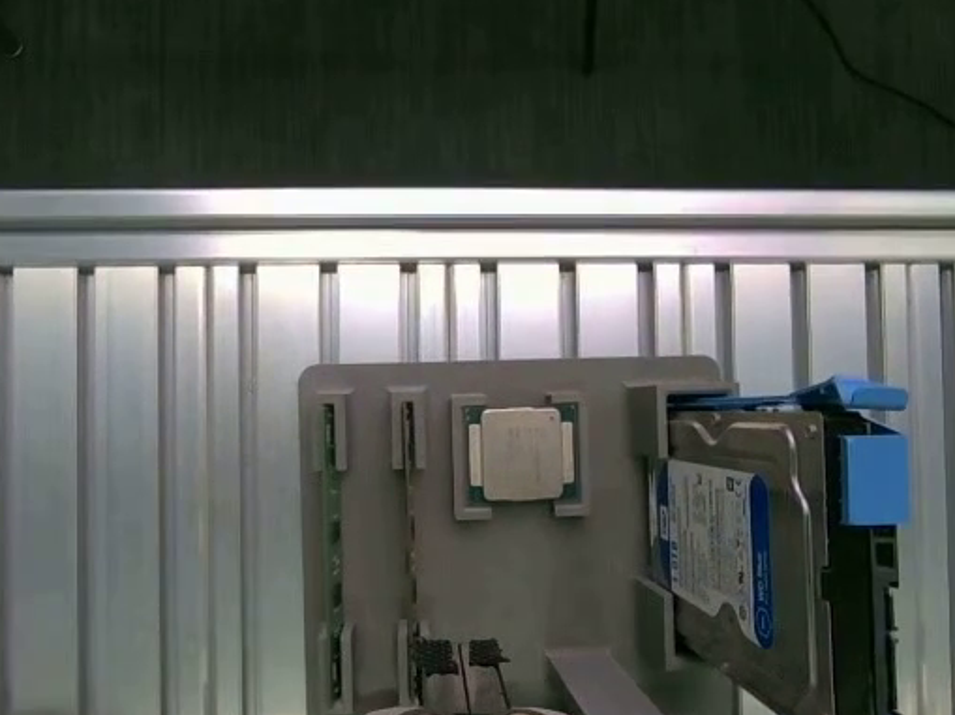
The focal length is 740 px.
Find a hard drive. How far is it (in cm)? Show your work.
Location: (781, 577)
Opposite edges: (777, 409), (779, 713)
Size in the image = sqrt((779 - 777)**2 + (713 - 409)**2) = 304 px
Physical size ~ 10.1 cm
Distance = focal length * physical size / size in the image = 740 * 10.1 / 304 = 24.6 cm
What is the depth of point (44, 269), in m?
0.362
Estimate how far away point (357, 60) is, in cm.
123.0
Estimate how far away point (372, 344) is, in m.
0.366
